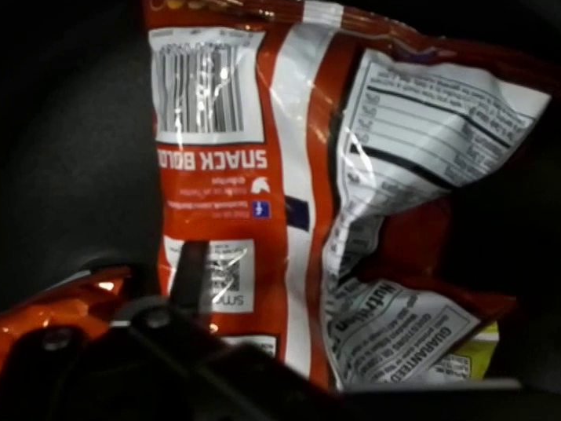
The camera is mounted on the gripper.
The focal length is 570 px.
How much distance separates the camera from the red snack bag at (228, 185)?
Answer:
It's roughly 17.0 cm from the lens.
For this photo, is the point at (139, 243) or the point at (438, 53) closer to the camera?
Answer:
The point at (438, 53) sits closer.
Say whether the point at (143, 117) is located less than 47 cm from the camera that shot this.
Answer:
yep
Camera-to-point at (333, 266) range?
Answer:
15.9 cm.
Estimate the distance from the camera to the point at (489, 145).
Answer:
It's 15.2 cm away.
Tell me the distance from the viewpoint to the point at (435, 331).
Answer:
Looks like 17.3 cm.
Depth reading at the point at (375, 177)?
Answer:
Maybe 14.4 cm.
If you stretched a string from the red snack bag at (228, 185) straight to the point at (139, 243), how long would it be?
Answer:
6.6 cm or so.
